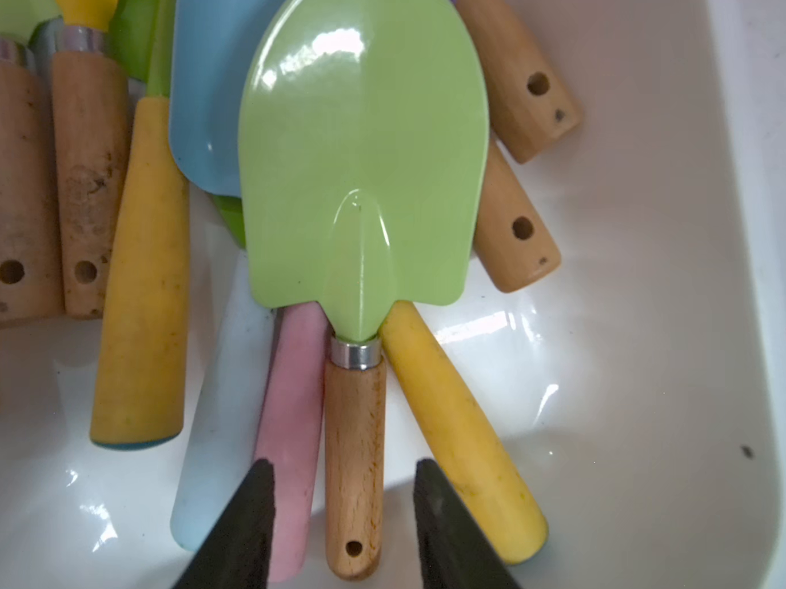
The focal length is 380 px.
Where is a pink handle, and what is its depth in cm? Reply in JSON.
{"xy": [289, 435], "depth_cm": 13.4}
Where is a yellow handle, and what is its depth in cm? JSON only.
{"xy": [472, 456], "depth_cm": 13.1}
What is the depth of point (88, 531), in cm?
15.4
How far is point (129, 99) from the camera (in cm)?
13.8
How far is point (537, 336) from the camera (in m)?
0.154
